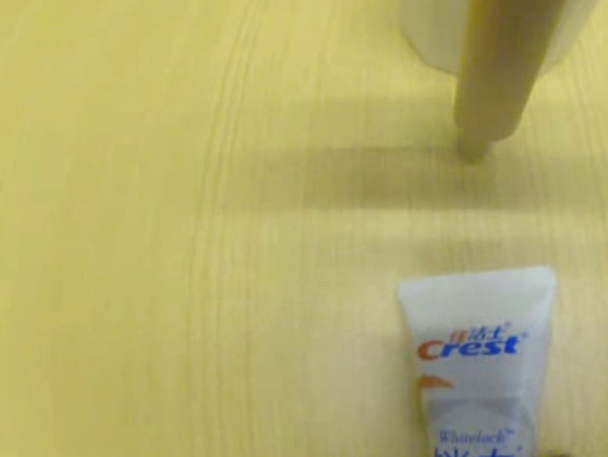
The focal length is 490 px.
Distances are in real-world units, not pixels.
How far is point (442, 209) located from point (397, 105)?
0.049m

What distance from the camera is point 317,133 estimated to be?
169mm

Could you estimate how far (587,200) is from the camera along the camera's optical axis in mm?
139

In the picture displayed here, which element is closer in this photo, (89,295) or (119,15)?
(89,295)

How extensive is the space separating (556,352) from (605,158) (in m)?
0.082

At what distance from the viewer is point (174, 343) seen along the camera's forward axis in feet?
0.510

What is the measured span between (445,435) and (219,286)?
8.9 cm

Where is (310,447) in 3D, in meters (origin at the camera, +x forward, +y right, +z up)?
(0.135, -0.003, -0.076)

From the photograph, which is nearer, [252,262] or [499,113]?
[499,113]

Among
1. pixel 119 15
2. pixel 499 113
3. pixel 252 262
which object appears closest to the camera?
pixel 499 113

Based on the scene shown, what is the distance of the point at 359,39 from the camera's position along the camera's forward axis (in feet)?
0.596

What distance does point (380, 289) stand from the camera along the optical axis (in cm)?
14.5

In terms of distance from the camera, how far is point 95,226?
0.179 metres

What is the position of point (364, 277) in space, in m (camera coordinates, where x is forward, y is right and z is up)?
(0.148, 0.019, -0.017)

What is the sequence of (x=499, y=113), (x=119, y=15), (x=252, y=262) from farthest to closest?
(x=119, y=15) > (x=252, y=262) > (x=499, y=113)

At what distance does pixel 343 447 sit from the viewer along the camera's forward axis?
0.132 meters

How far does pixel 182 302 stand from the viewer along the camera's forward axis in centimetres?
16.0

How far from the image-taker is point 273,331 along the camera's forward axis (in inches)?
5.86

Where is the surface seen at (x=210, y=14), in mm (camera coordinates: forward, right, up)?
(207, -54, 114)

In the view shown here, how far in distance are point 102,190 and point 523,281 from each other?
16.3cm

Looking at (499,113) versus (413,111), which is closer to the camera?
(499,113)

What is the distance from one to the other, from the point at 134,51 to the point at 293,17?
0.264 ft

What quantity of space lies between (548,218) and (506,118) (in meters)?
0.044
